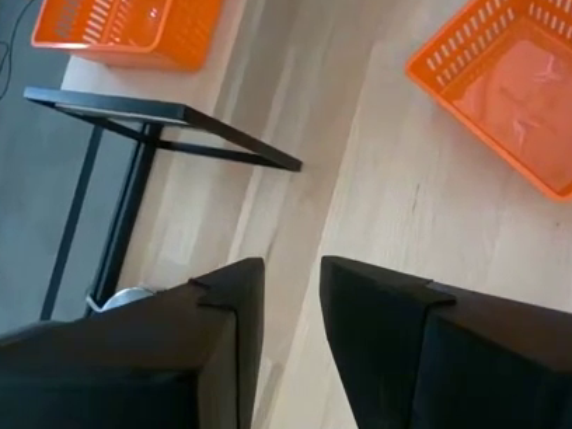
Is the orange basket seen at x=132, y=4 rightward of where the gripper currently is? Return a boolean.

false

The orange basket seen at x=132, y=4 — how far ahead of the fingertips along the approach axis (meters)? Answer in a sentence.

The along-axis distance from the fingertips to the orange basket seen at x=132, y=4 works out to 0.339 m.

